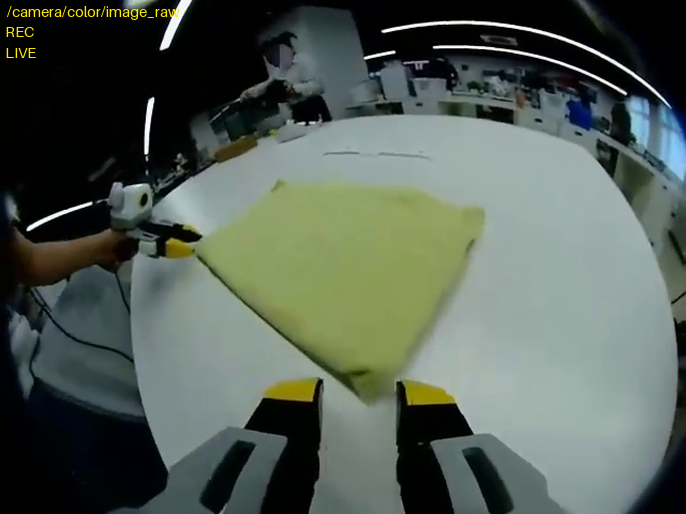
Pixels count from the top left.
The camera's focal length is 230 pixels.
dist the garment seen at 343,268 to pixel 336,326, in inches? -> 2.4 in
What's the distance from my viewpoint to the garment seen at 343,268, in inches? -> 8.2 in
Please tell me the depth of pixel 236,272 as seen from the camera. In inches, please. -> 9.6 in
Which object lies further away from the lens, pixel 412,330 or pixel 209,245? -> Pixel 209,245
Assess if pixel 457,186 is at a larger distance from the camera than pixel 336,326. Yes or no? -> Yes
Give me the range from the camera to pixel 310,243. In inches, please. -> 9.8 in
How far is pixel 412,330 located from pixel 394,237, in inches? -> 4.0 in
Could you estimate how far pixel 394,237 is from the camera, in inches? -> 8.6 in
